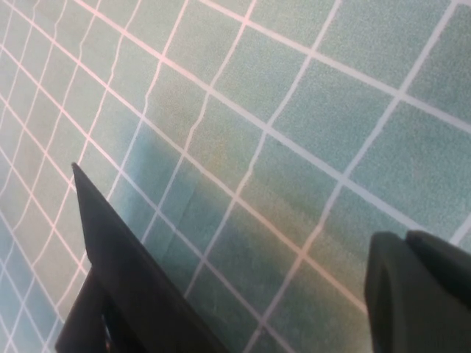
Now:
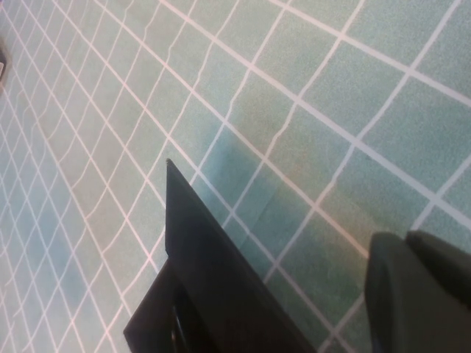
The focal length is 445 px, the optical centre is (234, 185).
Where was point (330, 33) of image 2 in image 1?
[235, 19]
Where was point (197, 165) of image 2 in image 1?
[119, 164]
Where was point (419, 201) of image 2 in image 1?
[328, 183]
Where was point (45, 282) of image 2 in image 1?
out of view
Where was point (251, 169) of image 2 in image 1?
[172, 164]
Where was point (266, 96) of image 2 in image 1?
[179, 88]
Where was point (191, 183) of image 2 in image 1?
[114, 184]
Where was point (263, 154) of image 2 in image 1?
[182, 147]
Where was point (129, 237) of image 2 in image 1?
[57, 246]
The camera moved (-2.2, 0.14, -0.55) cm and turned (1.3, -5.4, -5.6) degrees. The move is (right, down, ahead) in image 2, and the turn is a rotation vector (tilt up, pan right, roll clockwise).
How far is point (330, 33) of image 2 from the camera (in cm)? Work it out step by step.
Same point in image 1: (235, 19)
Lens distortion: small
Without the rotation = (235, 19) rotated by (-1.3, 5.4, 5.6) degrees = (293, 32)
Parallax in x = 293 - 330 = -37 px
Pixels from centre = 293 - 234 = 59 px
Depth = (focal length · move right - pixels from centre · move ahead) / parallax = (445 · (-2.2) - 59 · (-0.55)) / (-37) = (-979 - (-32.45)) / (-37) = -946.55 / (-37) = 25.6 cm
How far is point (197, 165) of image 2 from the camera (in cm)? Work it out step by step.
Same point in image 1: (119, 164)
Lens distortion: small
Without the rotation = (119, 164) rotated by (-1.3, 5.4, 5.6) degrees = (165, 166)
Parallax in x = 165 - 197 = -32 px
Pixels from centre = 165 - 234 = -69 px
Depth = (focal length · move right - pixels from centre · move ahead) / parallax = (445 · (-2.2) - (-69) · (-0.55)) / (-32) = (-979 - 37.95) / (-32) = -1016.95 / (-32) = 31.8 cm
